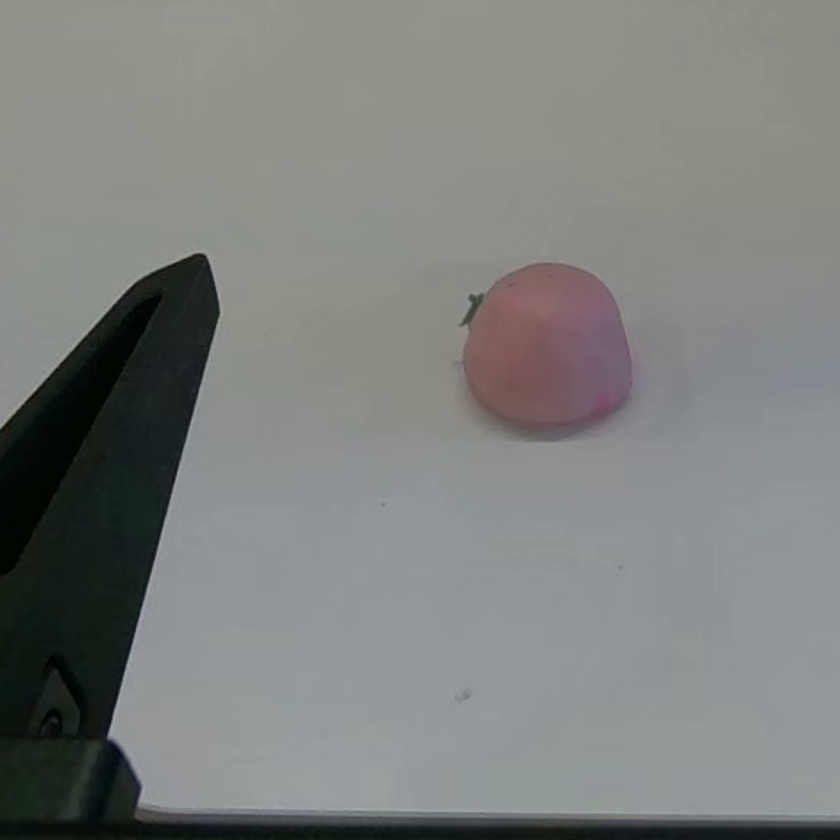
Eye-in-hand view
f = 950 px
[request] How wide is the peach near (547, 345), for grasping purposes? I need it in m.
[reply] It's about 0.055 m across.
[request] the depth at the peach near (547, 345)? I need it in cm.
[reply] 29.9 cm, roughly.
